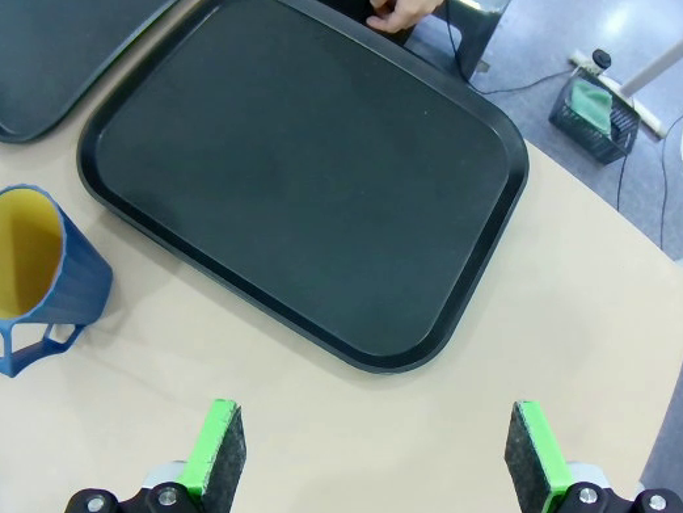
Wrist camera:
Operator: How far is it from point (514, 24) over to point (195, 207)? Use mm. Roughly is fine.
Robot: 1648
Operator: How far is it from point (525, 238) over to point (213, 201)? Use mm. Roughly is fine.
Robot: 268
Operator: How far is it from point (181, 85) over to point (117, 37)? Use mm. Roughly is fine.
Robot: 94
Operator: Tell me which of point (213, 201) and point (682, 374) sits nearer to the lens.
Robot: point (213, 201)
